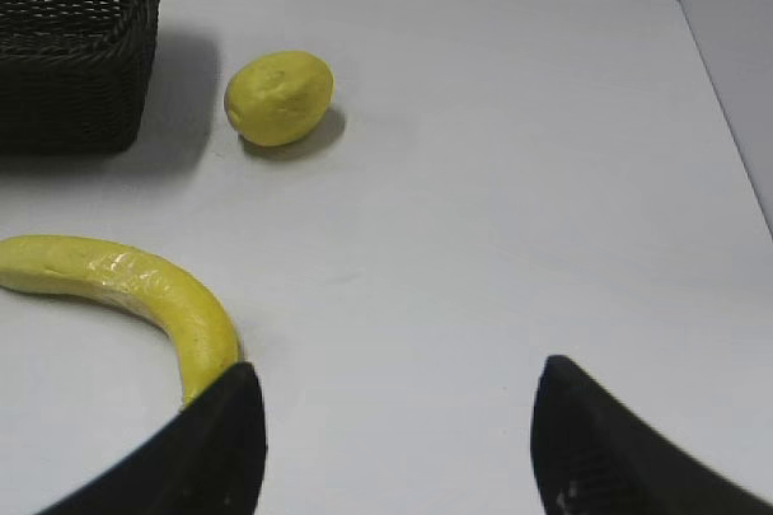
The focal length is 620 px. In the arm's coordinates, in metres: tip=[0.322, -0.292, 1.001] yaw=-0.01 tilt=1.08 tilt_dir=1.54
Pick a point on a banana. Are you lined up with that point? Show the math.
Banana: pixel (139, 299)
Where the gripper would land if lowered vertically: below the image
Error right in the image ≈ -0.146 m
Error up in the image ≈ 0.168 m
Image right, in the arm's axes = (cos(yaw), sin(yaw)) = (cos(-0.01), sin(-0.01)) = (1.000, -0.010)
Image up, in the arm's axes = (-sin(yaw), cos(yaw)) = (0.010, 1.000)
Move = error right * image right + error up * image up = -0.146 * (1.000, -0.010) + 0.168 * (0.010, 1.000) = (-0.144, 0.169) m
Goal = tip + move = (0.322, -0.292) + (-0.144, 0.169) = (0.178, -0.123) m
Distance to move = sqrt((-0.144)^2 + 0.169^2) = 0.222 m
Lined up (within 0.02 m)? 0.222 >= 0.02, so no
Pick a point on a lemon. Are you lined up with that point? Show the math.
Lemon: pixel (280, 96)
Where the gripper would land if lowered vertically: below the image
Error right in the image ≈ -0.079 m
Error up in the image ≈ 0.345 m
Image right, in the arm's axes = (cos(yaw), sin(yaw)) = (cos(-0.01), sin(-0.01)) = (1.000, -0.010)
Image up, in the arm's axes = (-sin(yaw), cos(yaw)) = (0.010, 1.000)
Move = error right * image right + error up * image up = -0.079 * (1.000, -0.010) + 0.345 * (0.010, 1.000) = (-0.076, 0.346) m
Goal = tip + move = (0.322, -0.292) + (-0.076, 0.346) = (0.246, 0.054) m
Distance to move = sqrt((-0.076)^2 + 0.346^2) = 0.354 m
Lined up (within 0.02 m)? 0.354 >= 0.02, so no
